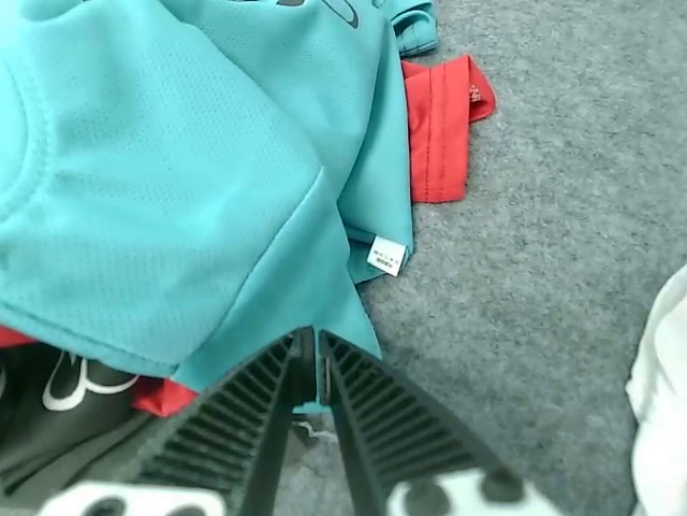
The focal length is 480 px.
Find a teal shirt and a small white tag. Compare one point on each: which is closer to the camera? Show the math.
Teal shirt: pixel (204, 158), depth ≈ 12.6 cm
Small white tag: pixel (388, 253), depth ≈ 19.3 cm
Depths: 12.6 < 19.3
Closer to the camera: teal shirt
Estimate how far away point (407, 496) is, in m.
0.07
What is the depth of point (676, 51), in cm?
26.9
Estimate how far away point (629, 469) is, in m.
0.18
